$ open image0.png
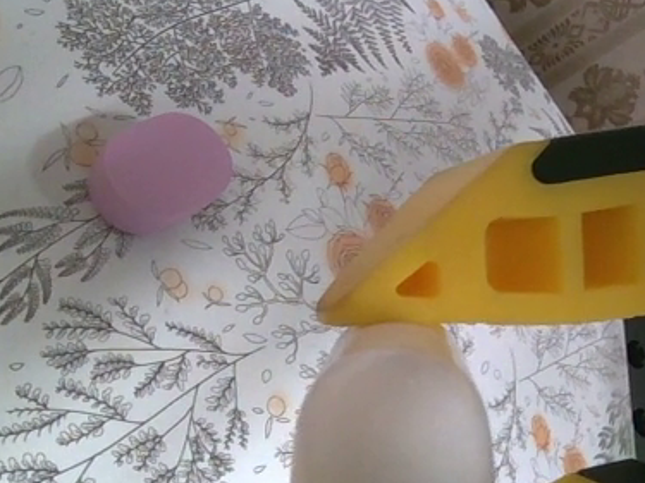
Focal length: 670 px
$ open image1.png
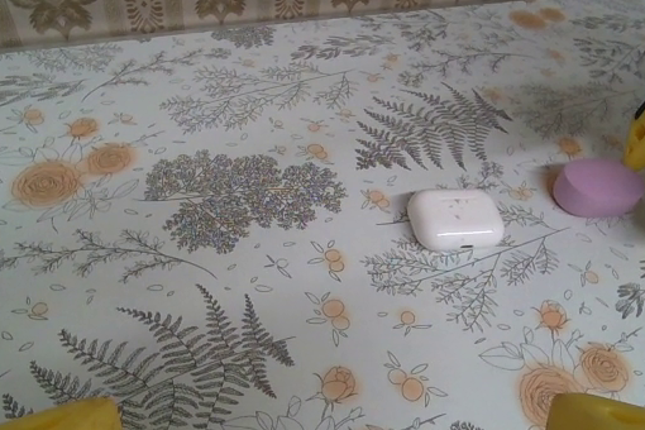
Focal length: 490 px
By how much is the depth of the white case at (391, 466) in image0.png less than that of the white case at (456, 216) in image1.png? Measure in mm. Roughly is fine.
247 mm
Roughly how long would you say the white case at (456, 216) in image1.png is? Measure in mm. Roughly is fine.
approximately 59 mm
